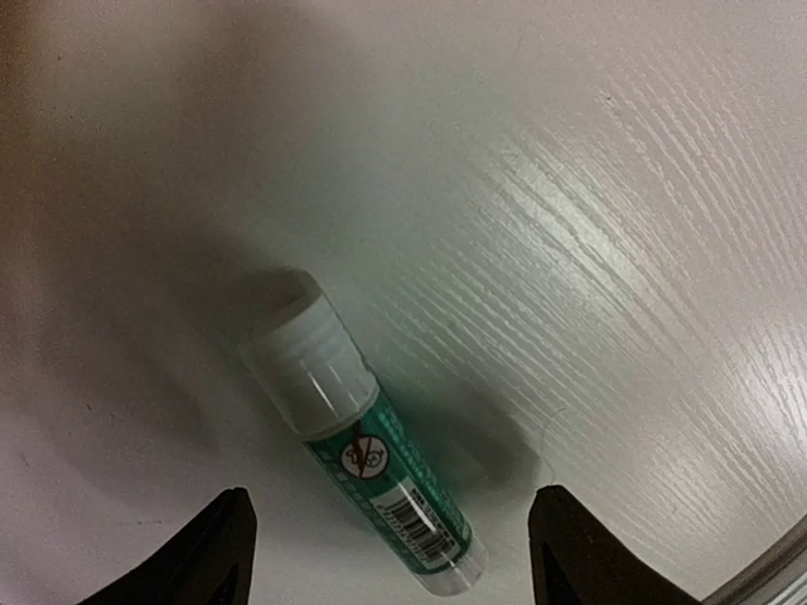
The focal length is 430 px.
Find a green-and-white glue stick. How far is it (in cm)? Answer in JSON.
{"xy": [307, 362], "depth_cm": 7.8}
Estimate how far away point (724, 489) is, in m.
0.10
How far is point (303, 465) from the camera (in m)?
0.10
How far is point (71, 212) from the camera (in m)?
0.09
